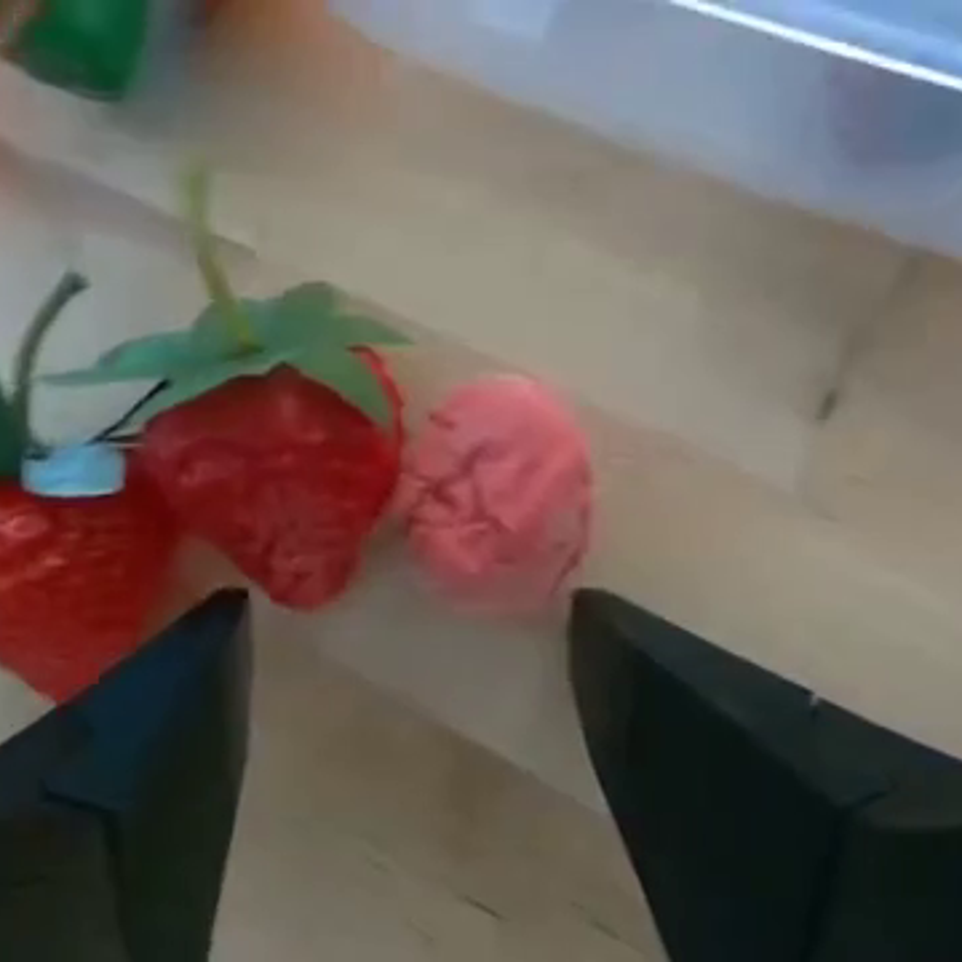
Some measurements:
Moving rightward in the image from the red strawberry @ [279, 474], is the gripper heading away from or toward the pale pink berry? Toward.
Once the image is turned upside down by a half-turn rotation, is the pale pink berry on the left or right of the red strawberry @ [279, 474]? Left.
